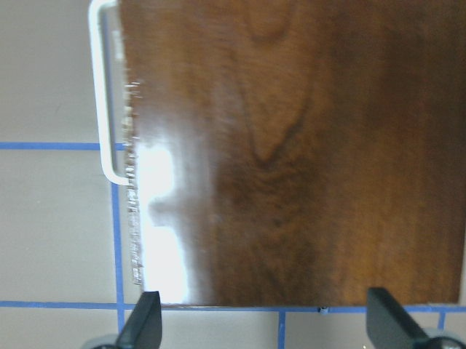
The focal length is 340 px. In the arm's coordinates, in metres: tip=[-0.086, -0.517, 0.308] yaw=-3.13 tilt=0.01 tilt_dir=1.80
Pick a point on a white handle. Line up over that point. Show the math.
White handle: pixel (105, 152)
Where the gripper would land: (251, 233)
Error right in the image ≈ -0.130 m
Error up in the image ≈ 0.064 m
Image right, in the arm's axes = (cos(yaw), sin(yaw)) = (cos(-3.13), sin(-3.13)) = (-1.000, -0.012)
Image up, in the arm's axes = (-sin(yaw), cos(yaw)) = (0.012, -1.000)
Move = error right × image right + error up × image up = -0.130 × (-1.000, -0.012) + 0.064 × (0.012, -1.000) = (0.131, -0.062) m
New position = tip + move = (-0.086, -0.517) + (0.131, -0.062) = (0.045, -0.579) m
Distance to move = √(0.131² + (-0.062)²) = 0.145 m
Lined up before moving (within 0.02 m)? 0.145 ≥ 0.02, so no
